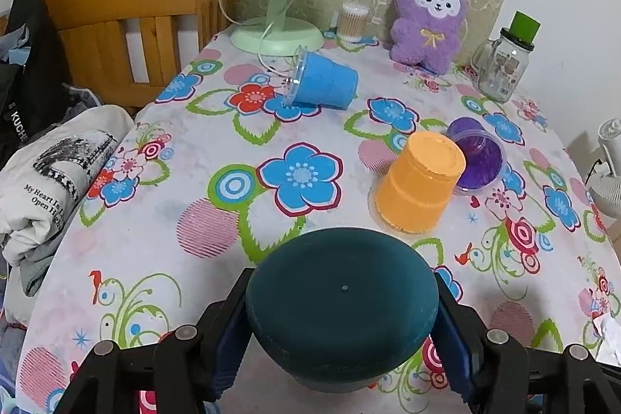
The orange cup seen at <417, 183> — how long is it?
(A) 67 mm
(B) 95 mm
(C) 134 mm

B

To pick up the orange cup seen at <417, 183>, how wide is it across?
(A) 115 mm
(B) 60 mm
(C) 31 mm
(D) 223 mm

B

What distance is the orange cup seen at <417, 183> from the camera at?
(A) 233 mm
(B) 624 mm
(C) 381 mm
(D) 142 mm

A

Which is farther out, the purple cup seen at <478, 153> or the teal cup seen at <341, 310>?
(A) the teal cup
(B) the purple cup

B

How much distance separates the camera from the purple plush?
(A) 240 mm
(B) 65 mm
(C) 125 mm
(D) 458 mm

D

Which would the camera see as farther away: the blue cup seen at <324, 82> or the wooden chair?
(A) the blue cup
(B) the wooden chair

B

